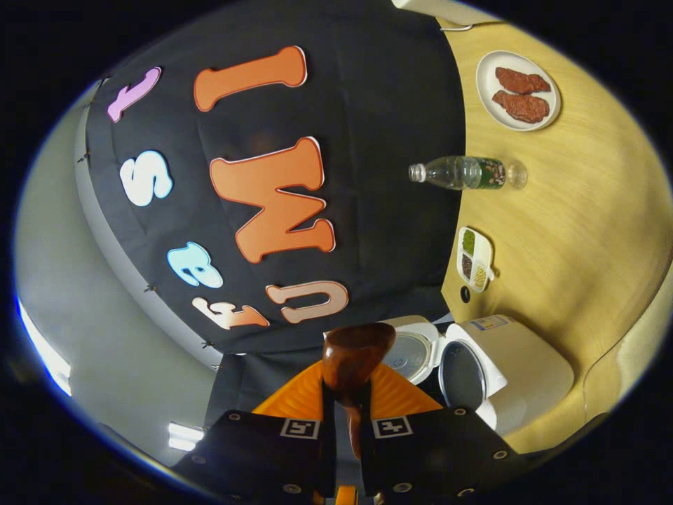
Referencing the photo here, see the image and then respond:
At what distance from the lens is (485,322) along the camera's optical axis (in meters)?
0.309

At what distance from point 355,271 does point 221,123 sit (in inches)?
25.35

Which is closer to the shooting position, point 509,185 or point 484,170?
point 484,170

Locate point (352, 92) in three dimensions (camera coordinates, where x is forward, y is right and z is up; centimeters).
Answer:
(38.7, 3.4, 41.4)

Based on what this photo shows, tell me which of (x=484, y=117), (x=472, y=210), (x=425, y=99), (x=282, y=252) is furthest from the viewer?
(x=282, y=252)

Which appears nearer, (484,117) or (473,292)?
(484,117)

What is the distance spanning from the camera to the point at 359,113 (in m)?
0.424

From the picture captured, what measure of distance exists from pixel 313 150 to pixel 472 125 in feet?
1.291

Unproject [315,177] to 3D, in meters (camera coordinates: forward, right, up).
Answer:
(0.528, -0.054, 0.213)

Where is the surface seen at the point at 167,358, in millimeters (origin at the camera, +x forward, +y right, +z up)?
(860, -966, -668)

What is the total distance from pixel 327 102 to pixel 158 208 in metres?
0.632

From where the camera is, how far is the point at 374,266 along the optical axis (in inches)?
28.51

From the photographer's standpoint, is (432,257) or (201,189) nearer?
(201,189)

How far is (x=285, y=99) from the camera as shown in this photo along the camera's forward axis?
0.394 m

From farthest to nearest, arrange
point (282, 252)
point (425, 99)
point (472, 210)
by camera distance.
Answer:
1. point (282, 252)
2. point (472, 210)
3. point (425, 99)

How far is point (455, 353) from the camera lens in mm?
345

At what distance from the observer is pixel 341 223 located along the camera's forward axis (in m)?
0.619

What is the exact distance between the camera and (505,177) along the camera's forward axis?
274 millimetres

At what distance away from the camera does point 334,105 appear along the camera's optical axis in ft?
1.346

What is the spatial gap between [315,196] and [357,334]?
0.525m

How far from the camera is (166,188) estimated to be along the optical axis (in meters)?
0.519

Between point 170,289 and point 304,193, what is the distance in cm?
75.7

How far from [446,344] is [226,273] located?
0.711 metres
